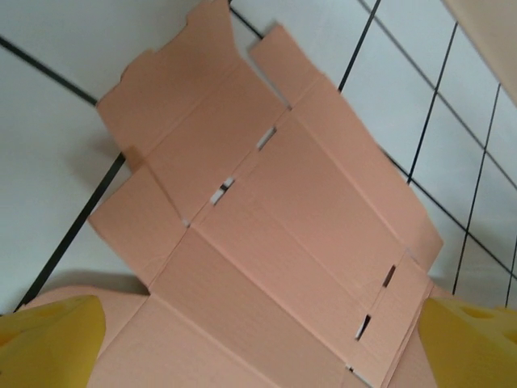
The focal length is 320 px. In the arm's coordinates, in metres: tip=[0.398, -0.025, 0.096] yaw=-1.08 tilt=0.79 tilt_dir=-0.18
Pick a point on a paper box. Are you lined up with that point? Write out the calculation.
Paper box: pixel (280, 246)
Going straight down, the gripper lands at: (173, 280)
Error right in the picture ~ 0.067 m
Error up in the picture ~ 0.017 m
Picture right, in the arm's axes = (cos(yaw), sin(yaw)) = (cos(-1.08), sin(-1.08)) = (0.471, -0.882)
Picture up, in the arm's axes = (-sin(yaw), cos(yaw)) = (0.882, 0.471)
Move = error right * picture right + error up * picture up = 0.067 * (0.471, -0.882) + 0.017 * (0.882, 0.471) = (0.047, -0.051) m
New position = tip + move = (0.398, -0.025) + (0.047, -0.051) = (0.445, -0.076) m
Length of the move = sqrt(0.047**2 + (-0.051)**2) = 0.069 m
Lined up (within 0.02 m)? 0.069 >= 0.02, so no
